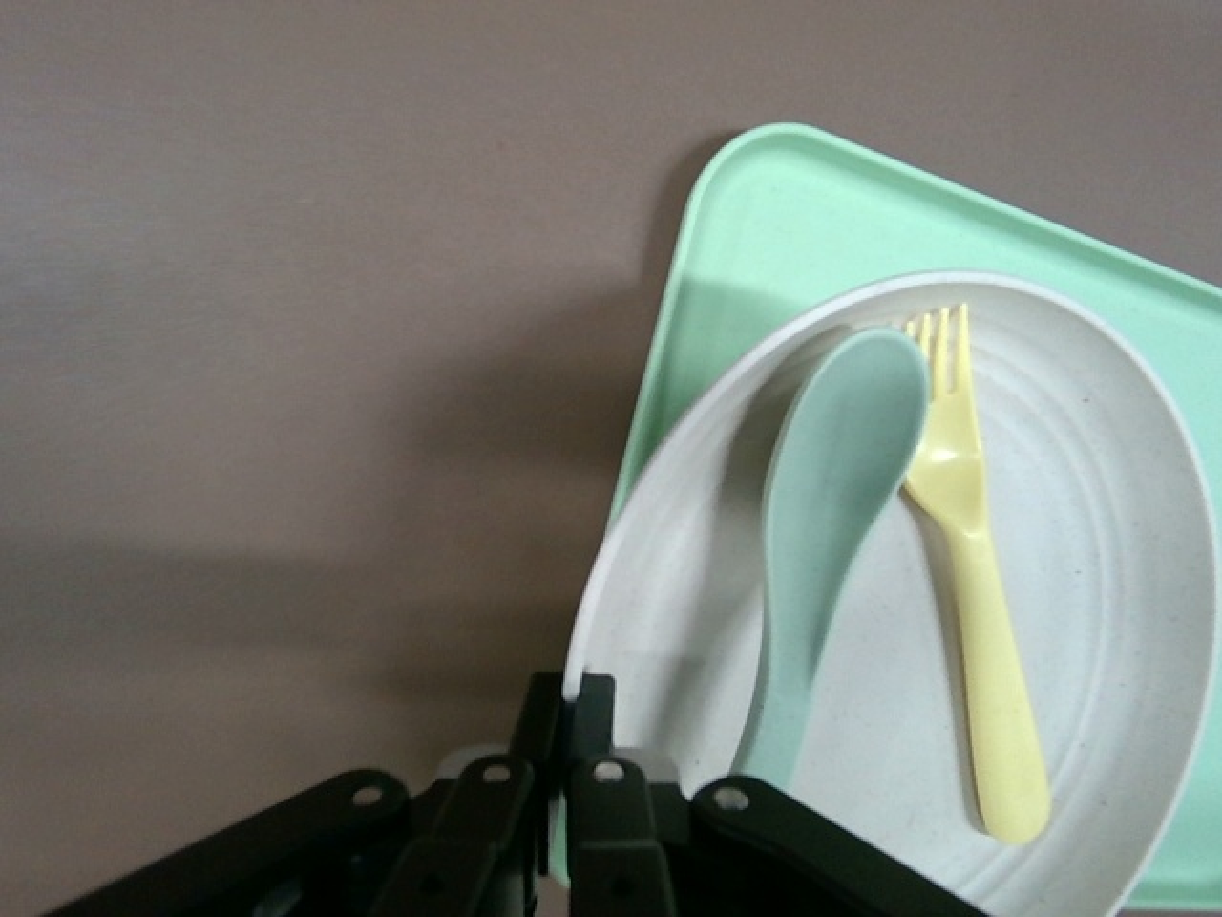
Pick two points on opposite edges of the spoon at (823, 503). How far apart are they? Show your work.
True size ≈ 8.9 cm
Opposite edges: (754, 686), (889, 329)
Size in pixels = sqrt((889 - 754)^2 + (686 - 329)^2) = 382 px
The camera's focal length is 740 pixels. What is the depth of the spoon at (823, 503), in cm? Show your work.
Depth = focal length * true size / size in pixels = 740 * 8.9 / 382 = 17.2 cm
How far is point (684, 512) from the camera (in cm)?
17.6
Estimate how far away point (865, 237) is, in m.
0.247
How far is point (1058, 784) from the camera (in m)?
0.224
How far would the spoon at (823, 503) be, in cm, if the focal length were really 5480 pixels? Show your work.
Depth = focal length * true size / size in pixels = 5480 * 8.9 / 382 = 127.7 cm
